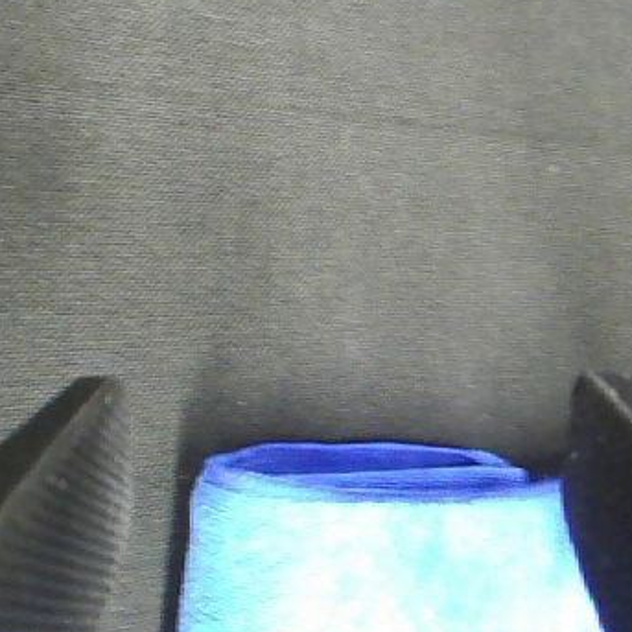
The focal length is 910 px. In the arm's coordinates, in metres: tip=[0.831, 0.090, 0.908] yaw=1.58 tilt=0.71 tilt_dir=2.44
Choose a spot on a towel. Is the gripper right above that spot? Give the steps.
Towel: at (378, 562)
Going straight down, the gripper lands at: (46, 382)
Offset right in the picture ≈ 0.088 m
Offset up in the picture ≈ -0.050 m
Picture right, in the arm's axes = (cos(yaw), sin(yaw)) = (cos(1.58), sin(1.58)) = (-0.009, 1.000)
Picture up, in the arm's axes = (-sin(yaw), cos(yaw)) = (-1.000, -0.009)
Move = offset right · picture right + offset up · picture up = 0.088 · (-0.009, 1.000) + (-0.050) · (-1.000, -0.009) = (0.049, 0.088) m
Goal = tip + move = (0.831, 0.090) + (0.049, 0.088) = (0.880, 0.178) m
Distance to move = √(0.049² + 0.088²) = 0.101 m
Lined up (within 0.02 m)? 0.101 ≥ 0.02, so no
